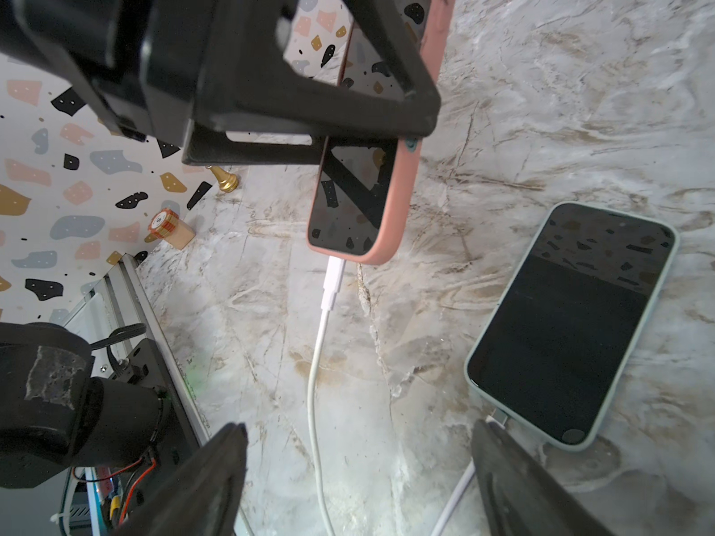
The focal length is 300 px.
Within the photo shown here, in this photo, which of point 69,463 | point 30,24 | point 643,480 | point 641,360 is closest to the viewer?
point 30,24

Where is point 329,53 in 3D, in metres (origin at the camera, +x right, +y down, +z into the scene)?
(-0.053, -0.388, 0.581)

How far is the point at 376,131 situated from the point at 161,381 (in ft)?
1.090

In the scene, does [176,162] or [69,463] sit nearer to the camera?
[69,463]

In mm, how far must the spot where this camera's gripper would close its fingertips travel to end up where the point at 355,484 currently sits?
135

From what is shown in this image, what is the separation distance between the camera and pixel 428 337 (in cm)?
22.6

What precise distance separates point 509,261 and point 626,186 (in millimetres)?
98

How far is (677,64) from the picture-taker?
0.811ft

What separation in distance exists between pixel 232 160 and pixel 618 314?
22.9 cm

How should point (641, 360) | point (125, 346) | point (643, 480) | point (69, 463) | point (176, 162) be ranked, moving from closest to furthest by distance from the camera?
point (643, 480) < point (641, 360) < point (69, 463) < point (125, 346) < point (176, 162)

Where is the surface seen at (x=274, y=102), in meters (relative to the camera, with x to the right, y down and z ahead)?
(-0.018, -0.034, 0.067)

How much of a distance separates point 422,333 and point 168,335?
30.0 centimetres

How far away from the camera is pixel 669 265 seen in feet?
0.576

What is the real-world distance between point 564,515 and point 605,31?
41.6 centimetres

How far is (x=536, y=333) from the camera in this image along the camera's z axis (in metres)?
0.188

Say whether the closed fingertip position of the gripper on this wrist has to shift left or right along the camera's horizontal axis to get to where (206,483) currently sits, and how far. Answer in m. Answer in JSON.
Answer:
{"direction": "left", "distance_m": 0.038}

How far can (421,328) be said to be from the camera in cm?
23.1

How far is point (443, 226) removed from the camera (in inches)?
10.45

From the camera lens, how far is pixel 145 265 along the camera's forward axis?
1.496 ft

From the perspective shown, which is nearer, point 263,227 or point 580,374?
point 580,374

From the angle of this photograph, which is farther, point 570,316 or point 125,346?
point 125,346

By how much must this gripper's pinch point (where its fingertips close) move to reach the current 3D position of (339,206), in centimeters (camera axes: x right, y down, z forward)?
(-1.1, -7.7, 4.5)

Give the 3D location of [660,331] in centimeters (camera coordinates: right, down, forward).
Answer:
(17.7, 3.4, 17.2)

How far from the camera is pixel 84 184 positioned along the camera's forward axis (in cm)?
43.4

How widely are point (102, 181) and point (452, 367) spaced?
0.531 metres

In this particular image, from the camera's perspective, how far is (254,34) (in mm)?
61

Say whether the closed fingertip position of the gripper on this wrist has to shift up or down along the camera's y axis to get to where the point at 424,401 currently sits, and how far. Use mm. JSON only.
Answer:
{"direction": "down", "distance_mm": 35}
